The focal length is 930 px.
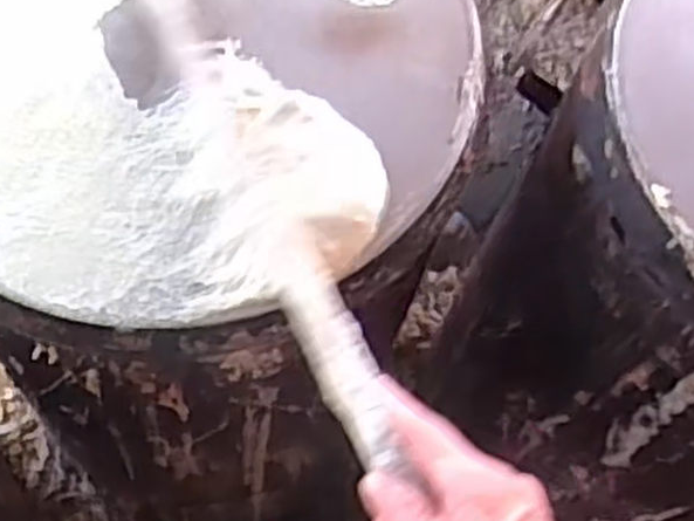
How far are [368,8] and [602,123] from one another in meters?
0.154

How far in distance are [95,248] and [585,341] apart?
1.113 feet

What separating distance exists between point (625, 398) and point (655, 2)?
0.821ft

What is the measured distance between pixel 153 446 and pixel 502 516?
36.6cm

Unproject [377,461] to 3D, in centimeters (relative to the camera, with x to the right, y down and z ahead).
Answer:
(1.3, 9.6, 45.9)

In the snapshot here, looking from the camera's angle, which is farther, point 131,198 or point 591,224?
point 591,224

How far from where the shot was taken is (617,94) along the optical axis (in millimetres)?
586

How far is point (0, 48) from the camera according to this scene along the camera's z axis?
1.832ft

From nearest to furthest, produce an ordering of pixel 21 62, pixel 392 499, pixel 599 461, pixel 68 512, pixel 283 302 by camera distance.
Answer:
pixel 392 499 → pixel 283 302 → pixel 21 62 → pixel 599 461 → pixel 68 512

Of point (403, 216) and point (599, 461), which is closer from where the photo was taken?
point (403, 216)

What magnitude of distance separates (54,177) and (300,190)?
0.469ft

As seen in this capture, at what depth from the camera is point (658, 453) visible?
683mm

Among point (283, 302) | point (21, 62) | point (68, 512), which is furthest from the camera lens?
point (68, 512)

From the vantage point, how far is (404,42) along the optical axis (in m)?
0.592

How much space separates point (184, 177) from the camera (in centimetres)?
53.3

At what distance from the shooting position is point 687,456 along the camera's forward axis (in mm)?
663

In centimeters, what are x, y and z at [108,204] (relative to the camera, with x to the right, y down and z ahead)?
(-13.7, -3.3, 52.3)

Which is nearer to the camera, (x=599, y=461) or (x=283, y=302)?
(x=283, y=302)

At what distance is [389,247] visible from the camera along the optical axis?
0.545 meters

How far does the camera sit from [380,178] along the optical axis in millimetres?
544

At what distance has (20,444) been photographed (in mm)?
1038

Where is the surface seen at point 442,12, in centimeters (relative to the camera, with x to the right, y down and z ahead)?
(5.6, -15.3, 60.6)

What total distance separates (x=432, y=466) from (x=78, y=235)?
230mm
